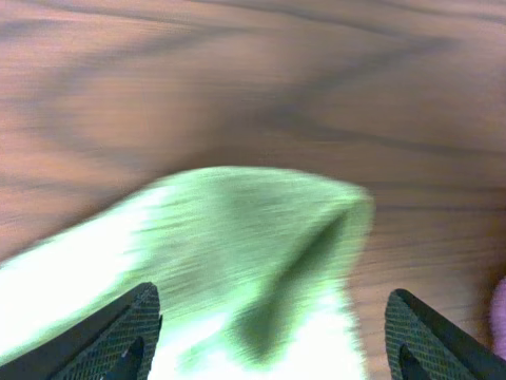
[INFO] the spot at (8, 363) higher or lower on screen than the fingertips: lower
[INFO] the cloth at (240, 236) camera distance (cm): 15.1
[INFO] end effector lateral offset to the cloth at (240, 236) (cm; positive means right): -1.4
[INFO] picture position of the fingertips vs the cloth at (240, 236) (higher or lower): lower
